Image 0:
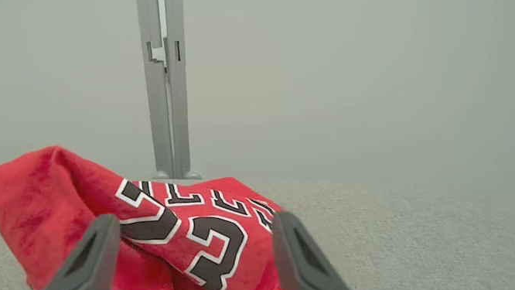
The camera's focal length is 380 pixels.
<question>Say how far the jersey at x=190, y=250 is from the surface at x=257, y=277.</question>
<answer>About 0.054 metres</answer>
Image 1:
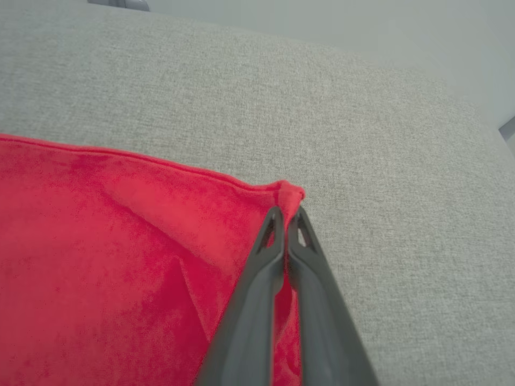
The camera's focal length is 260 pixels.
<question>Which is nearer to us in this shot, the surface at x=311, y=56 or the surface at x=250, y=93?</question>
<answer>The surface at x=250, y=93</answer>
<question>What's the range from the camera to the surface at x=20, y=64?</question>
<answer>About 0.173 metres</answer>
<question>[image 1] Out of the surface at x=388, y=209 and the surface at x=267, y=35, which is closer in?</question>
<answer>The surface at x=388, y=209</answer>
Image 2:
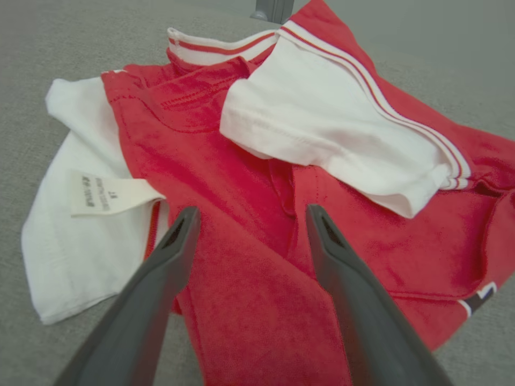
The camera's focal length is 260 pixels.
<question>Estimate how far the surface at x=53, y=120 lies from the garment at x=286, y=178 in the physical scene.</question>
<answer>About 0.159 metres</answer>
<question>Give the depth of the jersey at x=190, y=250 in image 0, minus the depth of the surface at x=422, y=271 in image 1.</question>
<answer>0.068 metres</answer>
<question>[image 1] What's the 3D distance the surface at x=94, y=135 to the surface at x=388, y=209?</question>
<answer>About 0.184 metres</answer>
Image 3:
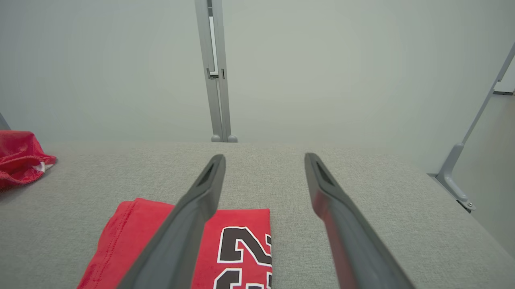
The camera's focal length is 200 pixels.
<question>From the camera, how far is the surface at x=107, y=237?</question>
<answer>About 0.245 metres</answer>
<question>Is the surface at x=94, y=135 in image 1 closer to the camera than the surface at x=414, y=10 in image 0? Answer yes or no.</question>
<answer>Yes</answer>
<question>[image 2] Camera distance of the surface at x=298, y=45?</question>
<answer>About 0.185 metres</answer>
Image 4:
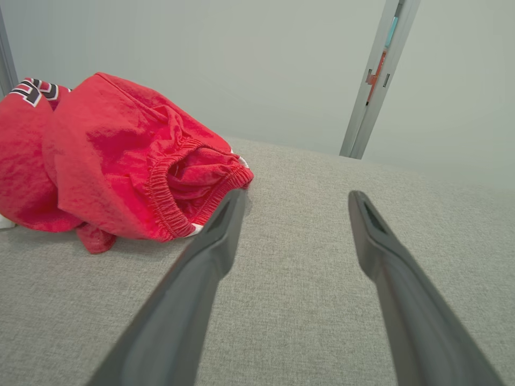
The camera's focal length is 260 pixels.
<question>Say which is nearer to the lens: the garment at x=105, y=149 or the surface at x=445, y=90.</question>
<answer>The garment at x=105, y=149</answer>
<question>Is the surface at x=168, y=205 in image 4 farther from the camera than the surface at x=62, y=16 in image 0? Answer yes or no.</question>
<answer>No</answer>
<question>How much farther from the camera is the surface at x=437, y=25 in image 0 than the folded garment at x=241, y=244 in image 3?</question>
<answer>0.486 metres</answer>
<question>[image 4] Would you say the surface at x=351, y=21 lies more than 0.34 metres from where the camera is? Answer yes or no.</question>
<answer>Yes</answer>
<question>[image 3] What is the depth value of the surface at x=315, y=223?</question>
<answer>About 0.292 metres</answer>
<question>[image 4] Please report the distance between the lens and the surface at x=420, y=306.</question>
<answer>About 0.058 metres</answer>
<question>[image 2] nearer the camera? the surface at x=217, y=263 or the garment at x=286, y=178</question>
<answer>The surface at x=217, y=263</answer>
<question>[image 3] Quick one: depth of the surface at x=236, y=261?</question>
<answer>About 0.219 metres</answer>
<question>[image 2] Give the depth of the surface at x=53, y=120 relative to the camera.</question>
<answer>About 0.167 metres</answer>
